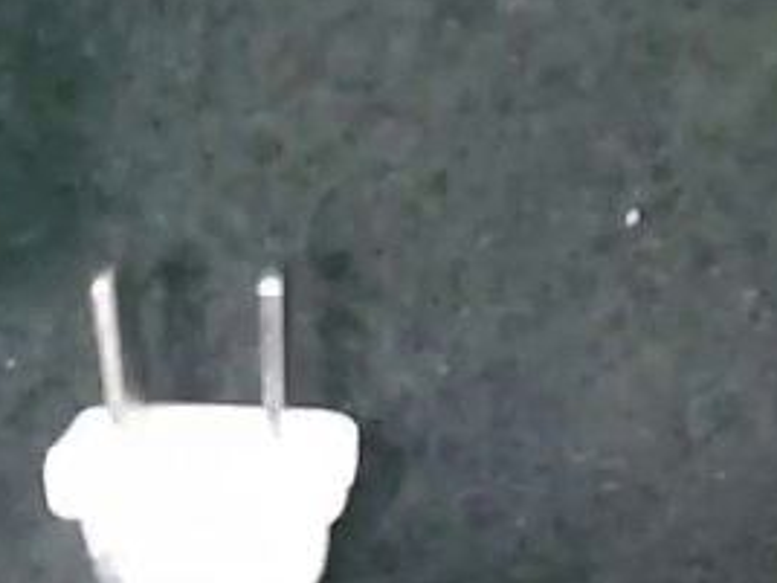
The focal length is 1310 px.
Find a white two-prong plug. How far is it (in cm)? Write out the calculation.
Pixel: (207, 509)
Endpoints: (47, 489), (322, 561)
Size in pixels = √((322 - 47)² + (561 - 489)²) = 284 px
Physical size ≈ 2.4 cm
Distance from the camera = focal length × physical size / size in pixels = 1310 × 2.4 / 284 = 11.1 cm
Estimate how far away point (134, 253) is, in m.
0.108
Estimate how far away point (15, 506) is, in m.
0.118
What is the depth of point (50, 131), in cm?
10.4
